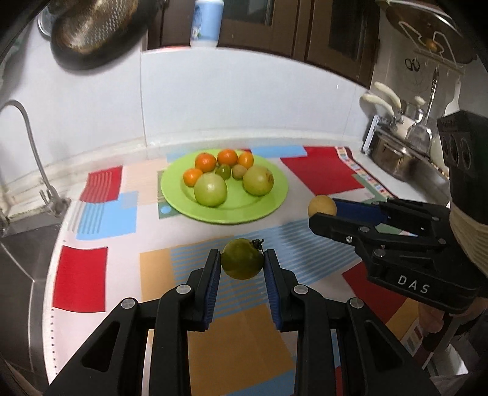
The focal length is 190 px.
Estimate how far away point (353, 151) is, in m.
0.591
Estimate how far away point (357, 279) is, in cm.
20.8
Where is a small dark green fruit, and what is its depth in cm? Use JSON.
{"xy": [242, 258], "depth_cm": 11.3}
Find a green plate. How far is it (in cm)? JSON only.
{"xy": [268, 200], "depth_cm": 29.5}
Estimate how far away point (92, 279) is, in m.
0.166
